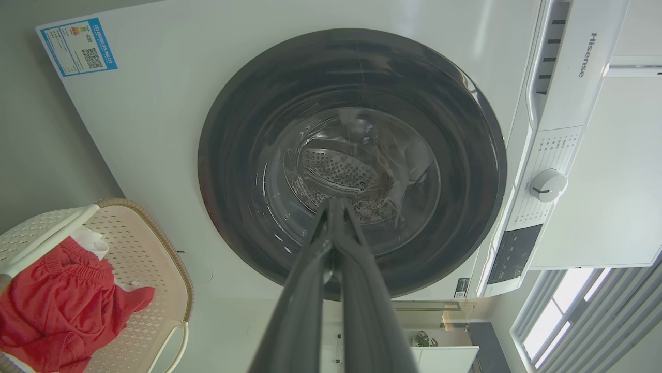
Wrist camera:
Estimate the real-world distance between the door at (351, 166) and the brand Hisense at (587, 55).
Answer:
365 millimeters
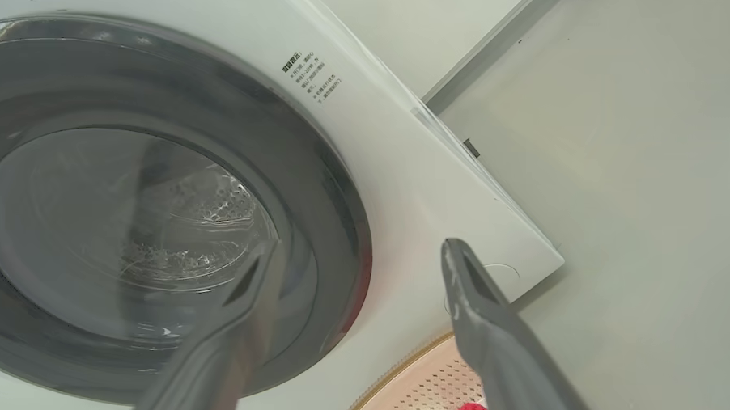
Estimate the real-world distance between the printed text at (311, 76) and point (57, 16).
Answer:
192 millimeters
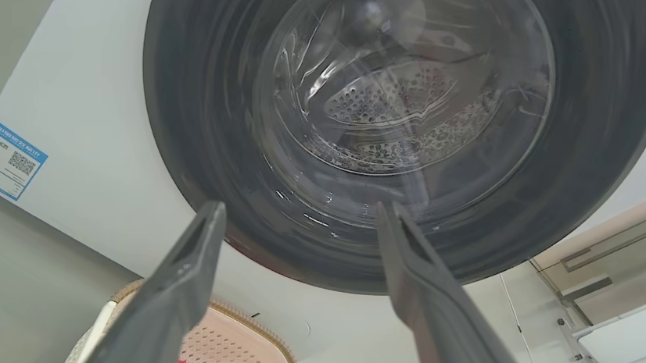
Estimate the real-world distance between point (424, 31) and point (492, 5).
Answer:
62 millimeters
